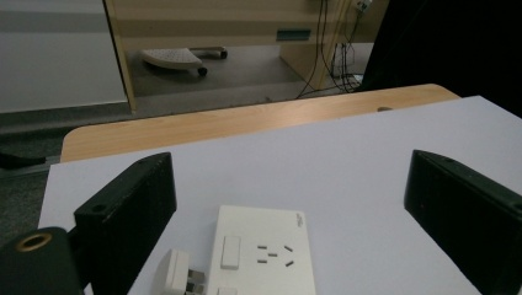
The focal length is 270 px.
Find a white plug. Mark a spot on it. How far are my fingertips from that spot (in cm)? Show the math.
Where the fingertips would meet: pixel (284, 165), depth ~ 11.4 cm
White plug: pixel (179, 280), depth ~ 19.6 cm
Ahead = object depth - fingertip depth = 19.6 - 11.4 = 8.2 cm
Right of the fingertips ~ -7.0 cm
Down from the fingertips ~ 9.1 cm
Total distance = sqrt(ahead**2 + right**2 + down**2) = sqrt(8.2**2 + (-7.0)**2 + 9.1**2) = 14.1 cm
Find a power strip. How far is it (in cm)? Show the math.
Pixel: (261, 261)
Edges: (213, 250), (309, 250)
Span in the image = 309 - 213 = 96 px
Physical span ~ 8.4 cm
Depth = focal length * physical span / span in the image = 270 * 8.4 / 96 = 23.6 cm
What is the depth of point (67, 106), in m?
1.27
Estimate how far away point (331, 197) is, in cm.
32.1
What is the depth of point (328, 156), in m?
0.38
